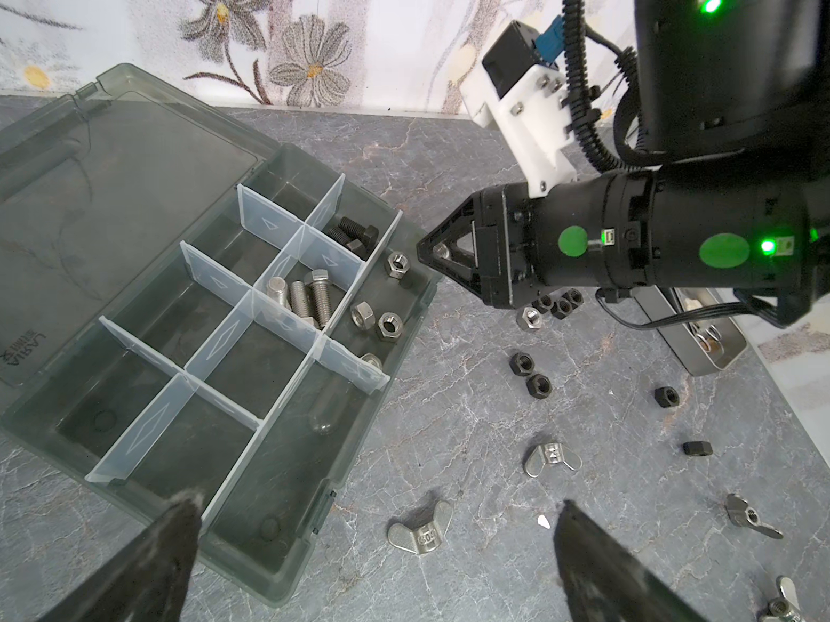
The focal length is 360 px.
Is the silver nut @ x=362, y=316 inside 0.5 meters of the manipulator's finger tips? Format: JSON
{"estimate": true}
